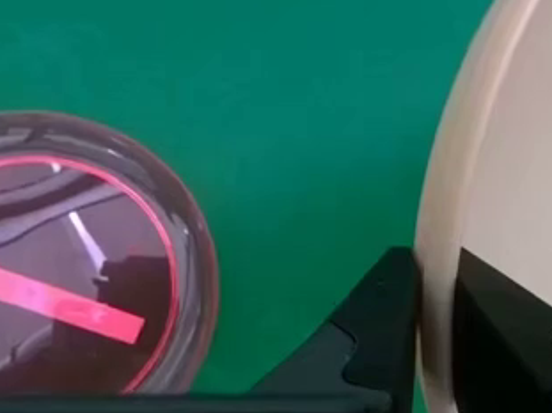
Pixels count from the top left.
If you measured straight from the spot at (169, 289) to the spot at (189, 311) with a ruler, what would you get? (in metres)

Approximately 0.014 m.

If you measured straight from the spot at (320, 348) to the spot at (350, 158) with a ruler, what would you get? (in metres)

Approximately 0.249 m.

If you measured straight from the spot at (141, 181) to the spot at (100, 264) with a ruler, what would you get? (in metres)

Approximately 0.042 m.

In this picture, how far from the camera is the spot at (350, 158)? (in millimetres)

Roughly 310 mm from the viewpoint.

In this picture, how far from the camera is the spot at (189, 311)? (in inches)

Close to 11.2 in.

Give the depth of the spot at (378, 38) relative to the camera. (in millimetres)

It's 321 mm away.

